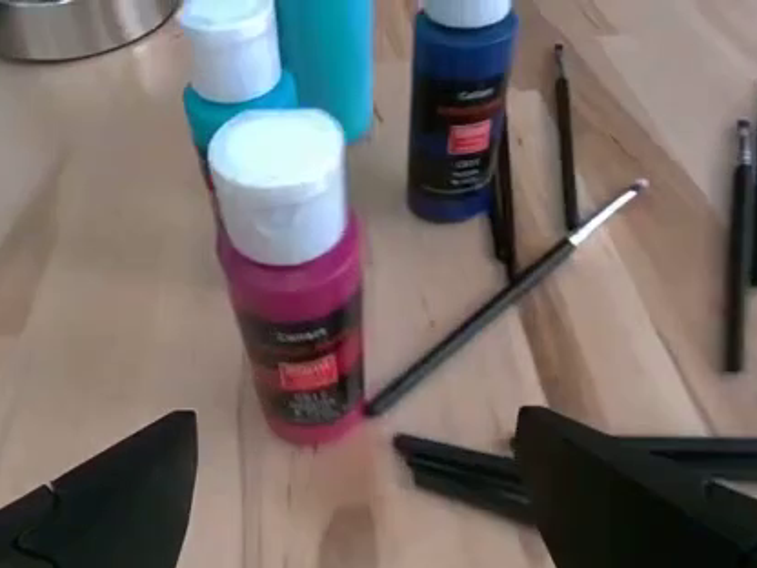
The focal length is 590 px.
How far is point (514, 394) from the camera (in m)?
0.19
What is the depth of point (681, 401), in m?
0.18
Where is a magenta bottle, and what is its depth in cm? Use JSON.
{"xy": [290, 239], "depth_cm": 12.0}
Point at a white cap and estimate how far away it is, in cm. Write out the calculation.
Location: (277, 146)
Endpoints: (276, 109), (280, 264)
Apparent size = sqrt((280 - 276)^2 + (264 - 109)^2) = 155 px
Actual size: about 3.1 cm
Distance from the camera = focal length * actual size / apparent size = 590 * 3.1 / 155 = 11.8 cm
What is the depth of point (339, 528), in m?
0.17
